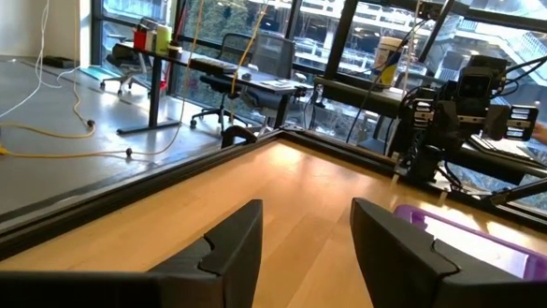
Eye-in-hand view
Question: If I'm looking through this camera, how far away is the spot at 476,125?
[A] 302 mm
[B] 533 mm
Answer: B

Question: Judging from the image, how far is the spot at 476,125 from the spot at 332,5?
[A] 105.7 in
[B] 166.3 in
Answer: A

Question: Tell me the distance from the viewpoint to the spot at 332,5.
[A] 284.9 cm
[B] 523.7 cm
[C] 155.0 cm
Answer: A

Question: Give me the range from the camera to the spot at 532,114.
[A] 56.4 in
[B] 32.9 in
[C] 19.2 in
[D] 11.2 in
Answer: C

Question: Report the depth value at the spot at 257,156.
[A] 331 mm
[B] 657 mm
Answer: B

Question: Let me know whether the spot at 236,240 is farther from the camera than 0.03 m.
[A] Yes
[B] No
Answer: A

